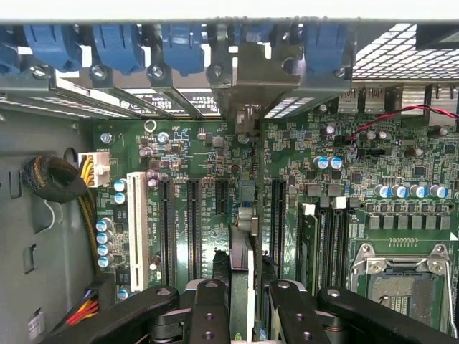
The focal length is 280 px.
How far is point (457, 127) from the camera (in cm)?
20.1
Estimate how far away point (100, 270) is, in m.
0.213
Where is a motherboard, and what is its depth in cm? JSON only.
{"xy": [201, 142], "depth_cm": 20.5}
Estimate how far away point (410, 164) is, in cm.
20.4
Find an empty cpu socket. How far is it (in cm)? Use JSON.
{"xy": [401, 279], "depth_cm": 21.2}
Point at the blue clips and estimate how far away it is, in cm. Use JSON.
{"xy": [115, 44], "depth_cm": 8.1}
